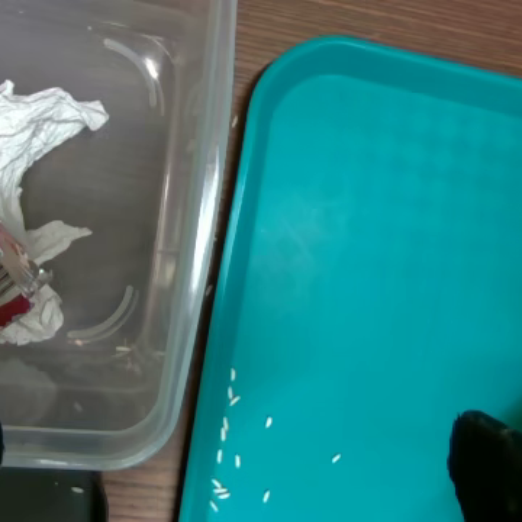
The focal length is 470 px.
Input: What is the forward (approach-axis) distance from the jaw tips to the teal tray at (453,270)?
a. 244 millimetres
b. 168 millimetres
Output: b
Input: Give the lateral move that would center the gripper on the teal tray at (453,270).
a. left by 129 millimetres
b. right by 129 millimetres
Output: b
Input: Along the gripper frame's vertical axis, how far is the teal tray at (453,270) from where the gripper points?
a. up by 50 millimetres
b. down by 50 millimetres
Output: b
